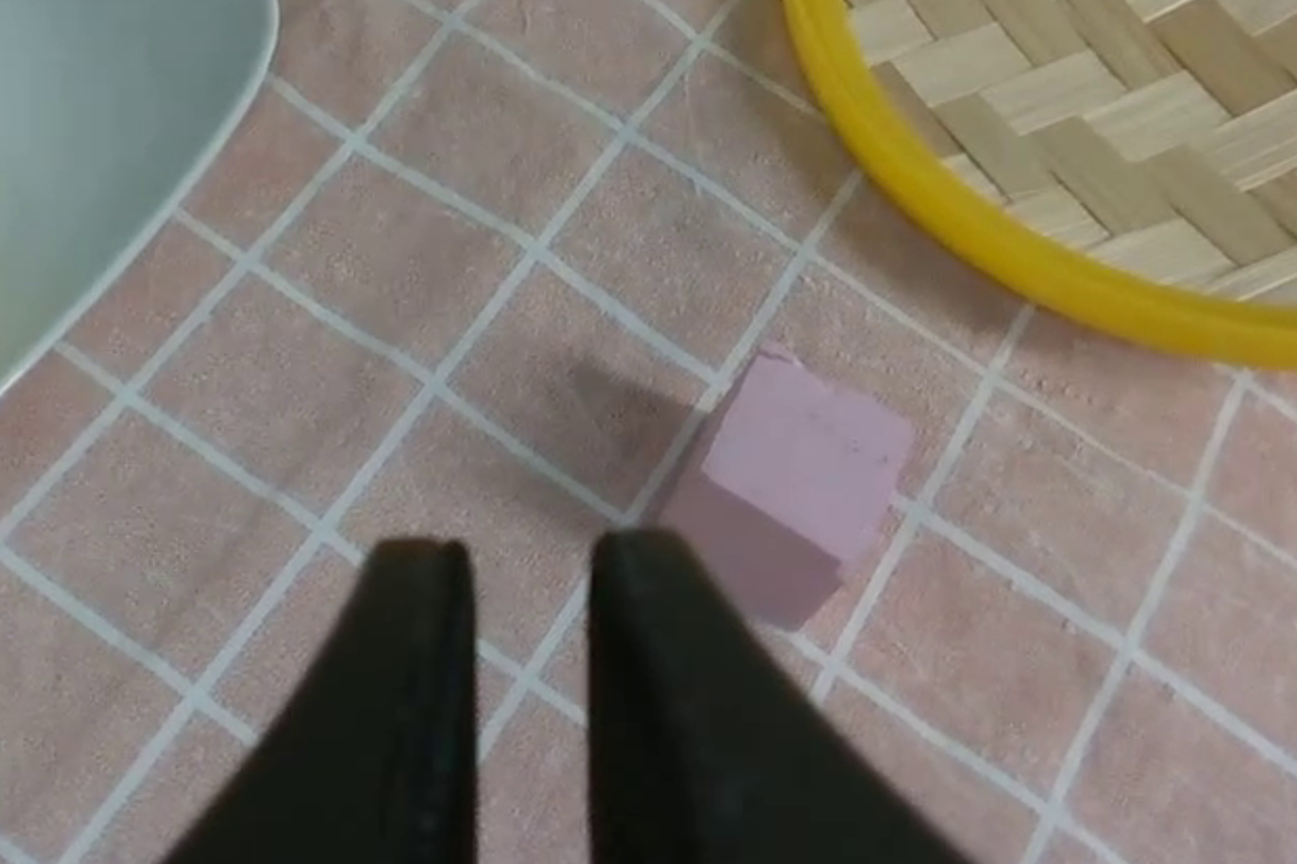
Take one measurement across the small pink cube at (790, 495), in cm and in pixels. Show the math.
True span ~ 3.6 cm
Edges: (704, 443), (871, 543)
Span in pixels = sqrt((871 - 704)**2 + (543 - 443)**2) = 195 px
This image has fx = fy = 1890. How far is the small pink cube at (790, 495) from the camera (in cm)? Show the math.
Depth = focal length * true span / span in pixels = 1890 * 3.6 / 195 = 34.9 cm
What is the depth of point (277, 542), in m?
0.372
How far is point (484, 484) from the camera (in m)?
0.387
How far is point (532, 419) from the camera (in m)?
0.396
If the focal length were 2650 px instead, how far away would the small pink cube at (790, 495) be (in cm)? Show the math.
Depth = focal length * true span / span in pixels = 2650 * 3.6 / 195 = 48.9 cm
